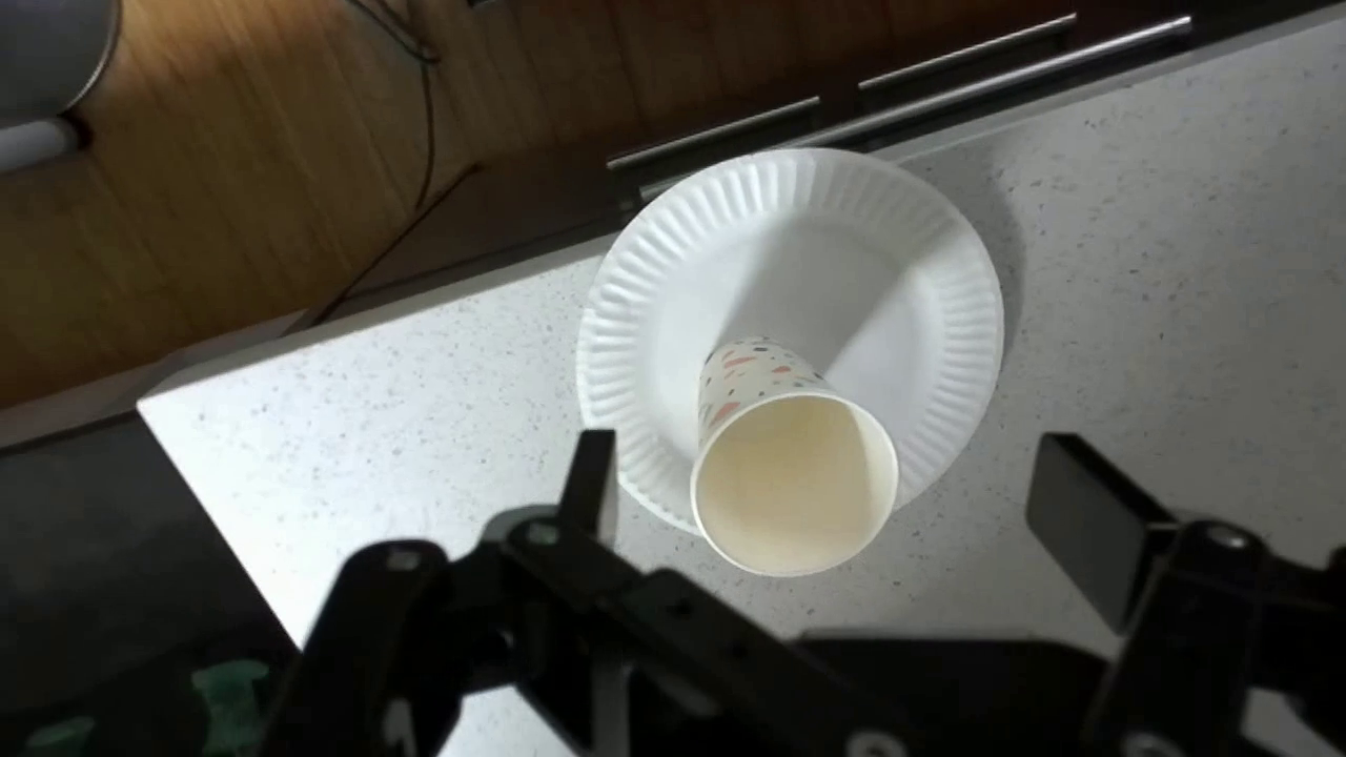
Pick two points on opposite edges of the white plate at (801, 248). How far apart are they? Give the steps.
True size ≈ 23.0 cm
Edges: (576, 362), (1002, 307)
Apparent size = √((1002 − 576)² + (362 − 307)²) = 430 px
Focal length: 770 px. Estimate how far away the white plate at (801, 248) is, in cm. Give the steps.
Distance = focal length × true size ÷ apparent size = 770 × 23.0 ÷ 430 = 41.2 cm
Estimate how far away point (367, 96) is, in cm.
120.0
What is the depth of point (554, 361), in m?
0.407
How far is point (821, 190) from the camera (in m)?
0.384
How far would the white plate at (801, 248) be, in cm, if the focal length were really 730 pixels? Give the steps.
Distance = focal length × true size ÷ apparent size = 730 × 23.0 ÷ 430 = 39.0 cm
